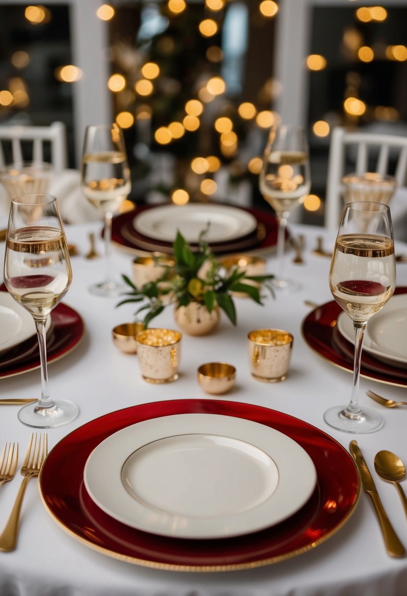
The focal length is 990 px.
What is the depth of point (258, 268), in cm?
163.8
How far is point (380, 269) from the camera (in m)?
1.118
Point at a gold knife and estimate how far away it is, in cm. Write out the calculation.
Pixel: (376, 503)
Edges: (351, 441), (398, 555)
Span in pixels = sqrt((398 - 351)^2 + (555 - 441)^2) = 123 px
Actual span ≈ 12.6 cm
Depth = focal length * actual span / span in pixels = 990 * 12.6 / 123 = 101.4 cm
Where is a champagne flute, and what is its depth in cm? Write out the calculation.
Pixel: (361, 292)
Edges: (352, 431), (368, 203)
Span in pixels = sqrt((368 - 352)^2 + (431 - 203)^2) = 229 px
Actual span ≈ 26.3 cm
Depth = focal length * actual span / span in pixels = 990 * 26.3 / 229 = 113.7 cm
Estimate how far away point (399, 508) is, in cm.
103.1
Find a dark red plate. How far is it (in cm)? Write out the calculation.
Pixel: (199, 552)
Edges: (41, 492), (357, 497)
Span in pixels = sqrt((357 - 41)^2 + (497 - 492)^2) = 316 px
Actual span ≈ 31.4 cm
Depth = focal length * actual span / span in pixels = 990 * 31.4 / 316 = 98.4 cm
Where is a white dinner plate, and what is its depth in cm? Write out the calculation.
Pixel: (200, 476)
Edges: (83, 474), (314, 478)
Span in pixels = sqrt((314 - 83)^2 + (478 - 474)^2) = 231 px
Actual span ≈ 24.0 cm
Depth = focal length * actual span / span in pixels = 990 * 24.0 / 231 = 102.9 cm
